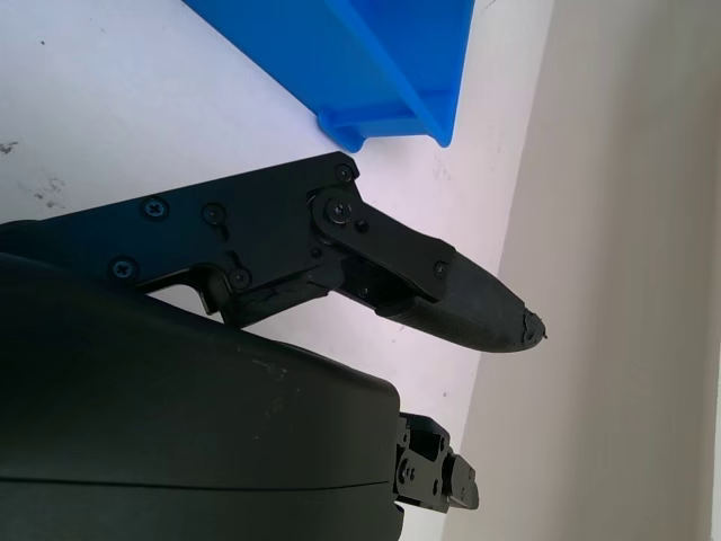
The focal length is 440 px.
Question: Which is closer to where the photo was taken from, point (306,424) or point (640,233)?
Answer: point (306,424)

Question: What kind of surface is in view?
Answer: A plain white, slightly marked surface

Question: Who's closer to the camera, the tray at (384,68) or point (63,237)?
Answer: point (63,237)

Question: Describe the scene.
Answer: A black robotic hand with jointed fingers reaches in from the left over a white, slightly marked surface. Part of a bright blue plastic container is visible at the top. A plain beige-grey area runs along the right side.

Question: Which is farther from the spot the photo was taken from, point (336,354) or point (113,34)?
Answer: point (336,354)

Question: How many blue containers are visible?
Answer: There is one blue container, partly in view.

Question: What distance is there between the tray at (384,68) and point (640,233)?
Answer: 45cm

